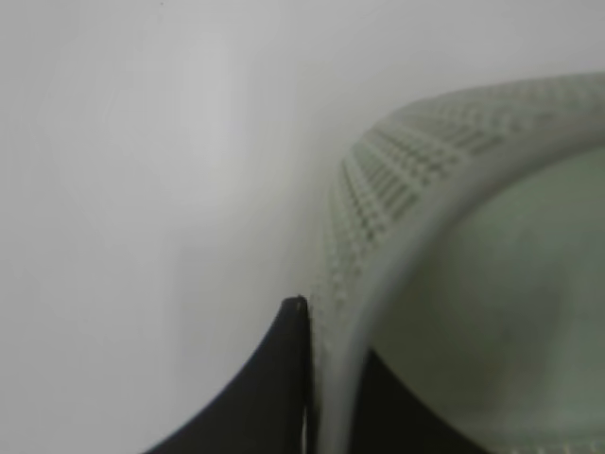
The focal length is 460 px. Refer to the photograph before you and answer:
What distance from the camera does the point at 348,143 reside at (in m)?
0.191

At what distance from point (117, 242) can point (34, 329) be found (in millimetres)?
53

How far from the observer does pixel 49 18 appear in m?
0.169

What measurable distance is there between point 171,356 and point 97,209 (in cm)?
7.2

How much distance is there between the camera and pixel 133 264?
0.196 meters

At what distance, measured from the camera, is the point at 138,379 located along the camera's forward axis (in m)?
0.210

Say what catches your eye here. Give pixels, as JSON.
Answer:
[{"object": "slotted wall", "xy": [444, 142]}]

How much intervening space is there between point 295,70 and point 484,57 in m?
0.076

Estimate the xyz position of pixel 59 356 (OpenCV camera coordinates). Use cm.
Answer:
(-10.5, 6.3, 20.3)

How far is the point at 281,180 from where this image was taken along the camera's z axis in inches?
7.58

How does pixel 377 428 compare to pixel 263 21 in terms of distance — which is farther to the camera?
pixel 263 21

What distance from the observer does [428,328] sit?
17.5 cm

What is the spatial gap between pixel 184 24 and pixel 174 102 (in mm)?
29

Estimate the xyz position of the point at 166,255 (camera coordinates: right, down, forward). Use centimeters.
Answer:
(-5.7, 1.9, 19.6)

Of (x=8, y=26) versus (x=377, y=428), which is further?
(x=8, y=26)

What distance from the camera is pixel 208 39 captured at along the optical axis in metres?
0.176

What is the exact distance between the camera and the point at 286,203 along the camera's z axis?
0.641ft

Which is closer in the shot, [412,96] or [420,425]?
[420,425]
